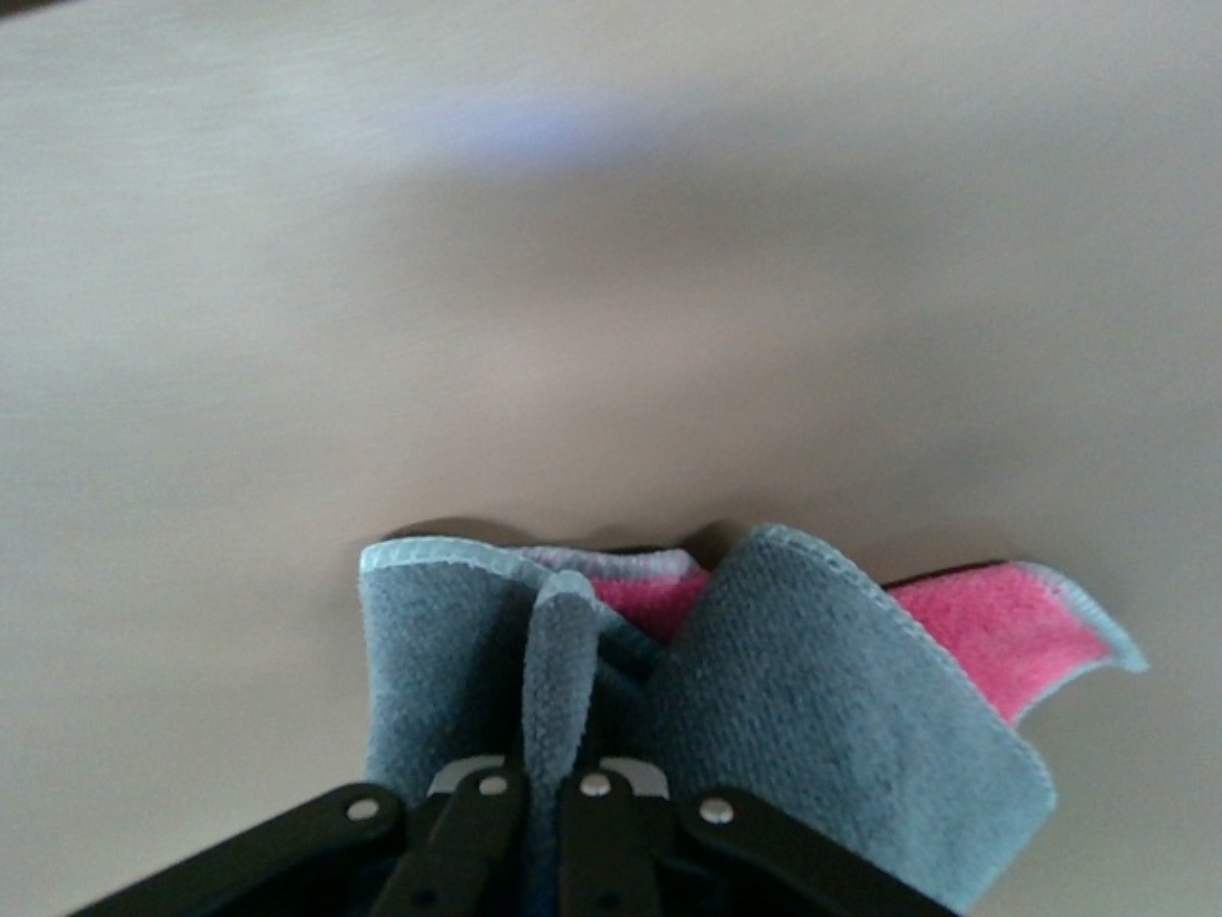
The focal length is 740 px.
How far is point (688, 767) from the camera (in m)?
0.145
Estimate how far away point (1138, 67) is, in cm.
13.8
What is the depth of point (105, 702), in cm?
17.5
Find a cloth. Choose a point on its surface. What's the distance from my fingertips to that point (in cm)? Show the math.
Where the fingertips would meet: at (567, 730), depth ≈ 16.4 cm
Cloth: at (799, 688), depth ≈ 14.9 cm
Forward = object depth − fingertip depth = 14.9 − 16.4 = -1.5 cm
Right of the fingertips ≈ 4.8 cm
Down from the fingertips ≈ -1.4 cm
Total distance = √(forward² + right² + down²) = √((-1.5)² + 4.8² + (-1.4)²) = 5.2 cm
